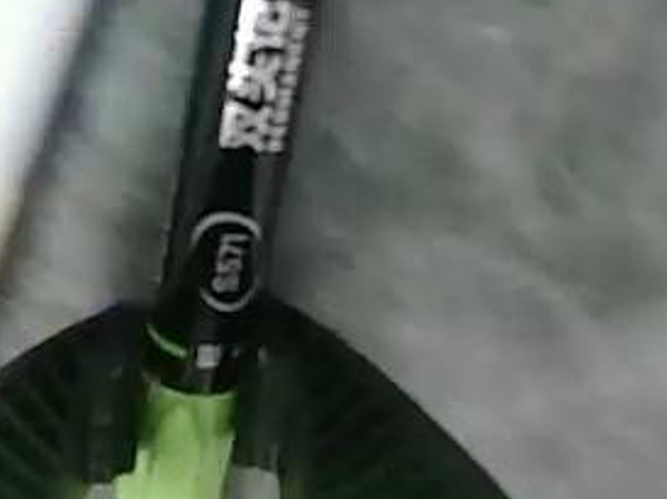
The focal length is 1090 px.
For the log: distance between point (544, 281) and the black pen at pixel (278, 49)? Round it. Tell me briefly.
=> About 4 centimeters.
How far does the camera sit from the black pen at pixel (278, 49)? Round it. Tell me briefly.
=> 10 centimeters, roughly.
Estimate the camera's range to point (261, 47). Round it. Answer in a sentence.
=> The depth is 10 centimeters.
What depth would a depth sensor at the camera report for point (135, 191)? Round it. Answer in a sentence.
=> Its depth is about 11 centimeters.
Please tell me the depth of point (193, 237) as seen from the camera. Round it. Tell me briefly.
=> 10 centimeters or so.
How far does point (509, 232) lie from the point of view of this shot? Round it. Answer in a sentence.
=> Point (509, 232) sits about 11 centimeters away.
